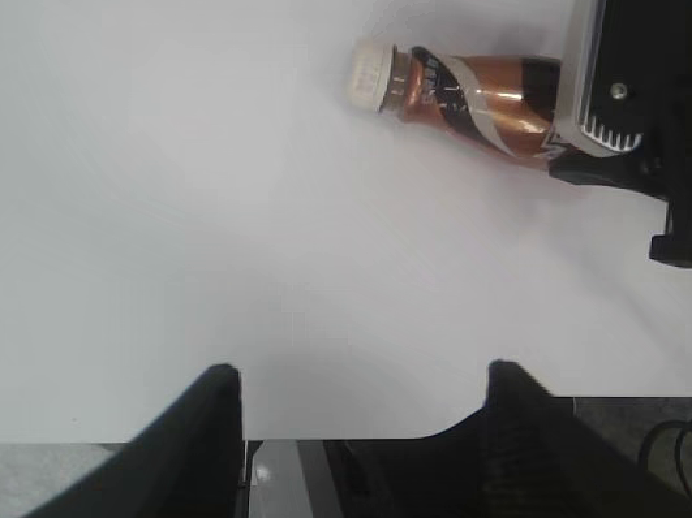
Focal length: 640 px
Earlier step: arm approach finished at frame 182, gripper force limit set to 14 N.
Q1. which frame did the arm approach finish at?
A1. Frame 182

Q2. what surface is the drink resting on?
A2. A plain white tabletop

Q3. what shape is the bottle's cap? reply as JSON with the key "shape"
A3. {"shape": "cylindrical"}

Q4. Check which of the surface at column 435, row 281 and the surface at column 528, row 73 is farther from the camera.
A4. The surface at column 435, row 281 is further.

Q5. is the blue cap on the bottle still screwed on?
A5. Cap's on, but it's white, not blue.

